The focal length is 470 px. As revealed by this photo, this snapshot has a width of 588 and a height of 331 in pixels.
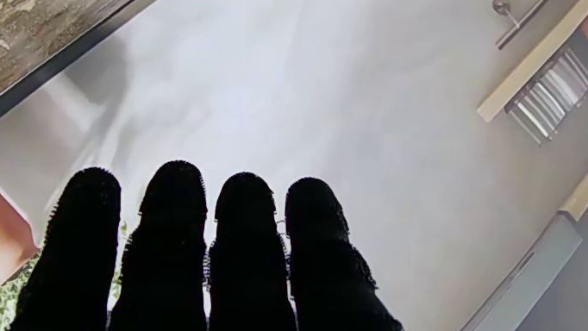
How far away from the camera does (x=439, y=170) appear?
2.342 feet

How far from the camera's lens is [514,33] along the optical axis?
0.755 m

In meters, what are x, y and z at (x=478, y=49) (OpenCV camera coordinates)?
(0.283, -0.181, 0.736)

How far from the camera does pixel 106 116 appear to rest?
567mm

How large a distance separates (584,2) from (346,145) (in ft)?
1.633

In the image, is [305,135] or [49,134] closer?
[49,134]

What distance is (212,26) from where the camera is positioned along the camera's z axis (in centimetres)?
61.6

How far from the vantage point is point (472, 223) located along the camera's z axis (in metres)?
0.727

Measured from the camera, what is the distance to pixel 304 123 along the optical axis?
657 mm

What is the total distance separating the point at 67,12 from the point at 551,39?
0.728m

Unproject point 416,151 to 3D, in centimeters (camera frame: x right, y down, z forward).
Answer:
(17.7, -2.3, 70.4)

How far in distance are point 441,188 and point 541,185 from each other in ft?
0.566

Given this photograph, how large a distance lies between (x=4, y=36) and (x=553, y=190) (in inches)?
30.28

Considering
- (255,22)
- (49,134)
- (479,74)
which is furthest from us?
(479,74)

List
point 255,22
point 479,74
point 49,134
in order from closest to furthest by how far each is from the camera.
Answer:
point 49,134, point 255,22, point 479,74

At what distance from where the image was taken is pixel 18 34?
347 millimetres

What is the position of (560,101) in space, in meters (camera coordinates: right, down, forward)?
(0.424, -0.105, 0.777)

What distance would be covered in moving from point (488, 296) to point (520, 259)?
7.6cm

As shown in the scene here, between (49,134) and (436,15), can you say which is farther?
(436,15)

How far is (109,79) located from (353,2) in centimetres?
36.4

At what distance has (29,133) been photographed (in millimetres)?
535

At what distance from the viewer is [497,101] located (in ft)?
2.430
